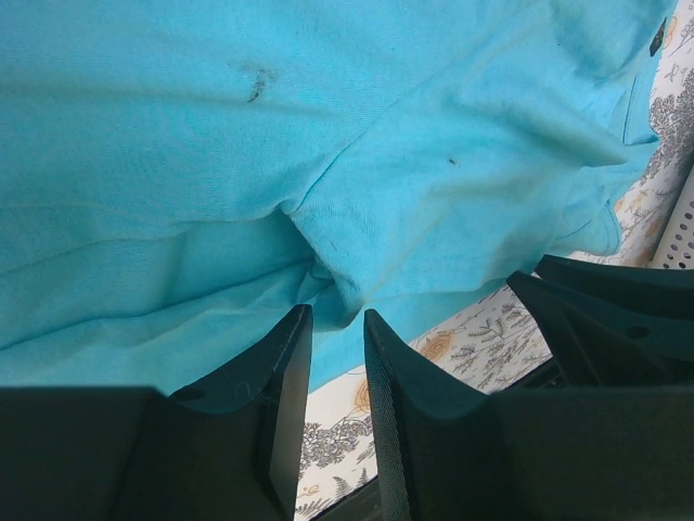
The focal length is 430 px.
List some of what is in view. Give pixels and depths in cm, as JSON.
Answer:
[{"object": "teal fabric", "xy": [325, 130], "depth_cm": 13.3}]

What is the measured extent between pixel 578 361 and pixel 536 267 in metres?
0.061

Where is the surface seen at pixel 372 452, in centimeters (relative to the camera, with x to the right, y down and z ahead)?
(0.7, 3.9, 8.8)

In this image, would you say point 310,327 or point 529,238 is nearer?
point 310,327

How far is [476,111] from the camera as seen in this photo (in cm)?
16.6

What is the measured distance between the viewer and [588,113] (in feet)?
0.680

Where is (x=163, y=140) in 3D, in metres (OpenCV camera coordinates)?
(-0.048, -0.034, 0.115)

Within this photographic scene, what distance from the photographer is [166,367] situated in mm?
163

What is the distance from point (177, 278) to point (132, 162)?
0.150 ft

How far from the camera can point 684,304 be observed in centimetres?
19.3

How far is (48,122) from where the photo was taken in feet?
0.341

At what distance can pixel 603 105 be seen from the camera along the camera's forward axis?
0.212 m

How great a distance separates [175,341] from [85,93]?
88mm

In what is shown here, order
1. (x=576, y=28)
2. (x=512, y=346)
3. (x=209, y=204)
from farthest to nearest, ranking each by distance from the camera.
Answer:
(x=512, y=346) > (x=576, y=28) > (x=209, y=204)

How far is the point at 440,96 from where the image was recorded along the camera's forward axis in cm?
15.3

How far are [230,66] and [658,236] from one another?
423mm

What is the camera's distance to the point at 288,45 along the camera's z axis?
0.114 meters

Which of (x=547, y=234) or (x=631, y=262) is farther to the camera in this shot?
(x=631, y=262)
